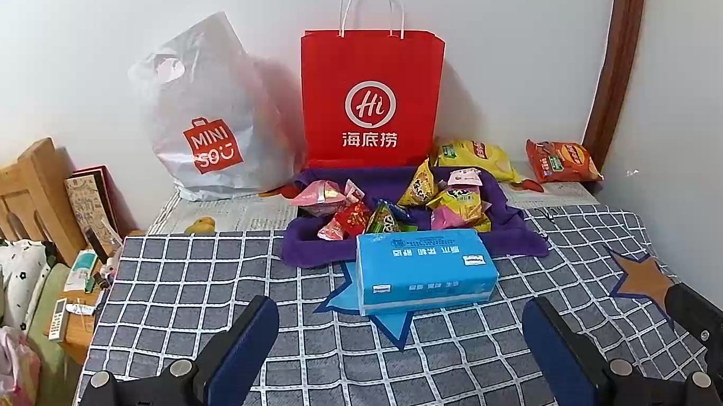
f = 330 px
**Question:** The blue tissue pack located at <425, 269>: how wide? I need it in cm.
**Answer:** ~9.4 cm

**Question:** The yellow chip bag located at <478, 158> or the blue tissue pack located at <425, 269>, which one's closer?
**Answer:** The blue tissue pack

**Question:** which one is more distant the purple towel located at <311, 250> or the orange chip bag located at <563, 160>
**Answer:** The orange chip bag

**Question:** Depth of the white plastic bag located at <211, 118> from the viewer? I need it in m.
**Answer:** ~0.436 m

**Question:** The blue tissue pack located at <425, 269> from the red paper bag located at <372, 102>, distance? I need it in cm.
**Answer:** ~30.8 cm

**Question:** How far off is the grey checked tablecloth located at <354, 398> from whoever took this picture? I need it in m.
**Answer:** ~0.269 m

